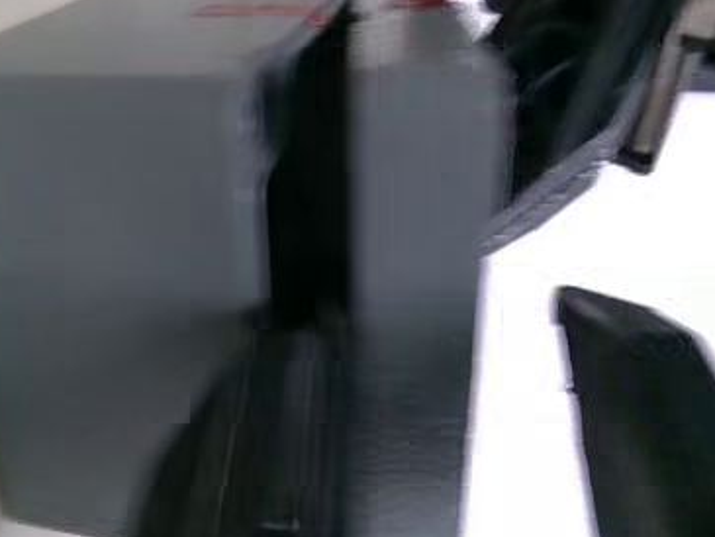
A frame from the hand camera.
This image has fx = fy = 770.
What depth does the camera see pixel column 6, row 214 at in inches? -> 3.4 in
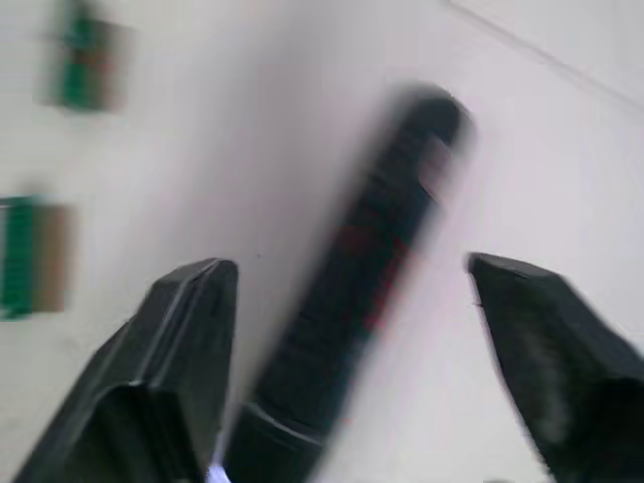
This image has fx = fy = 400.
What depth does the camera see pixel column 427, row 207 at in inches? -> 6.1 in
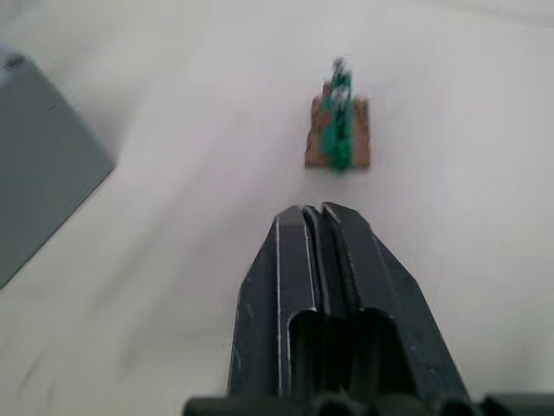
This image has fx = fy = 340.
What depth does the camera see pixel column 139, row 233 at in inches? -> 4.8 in
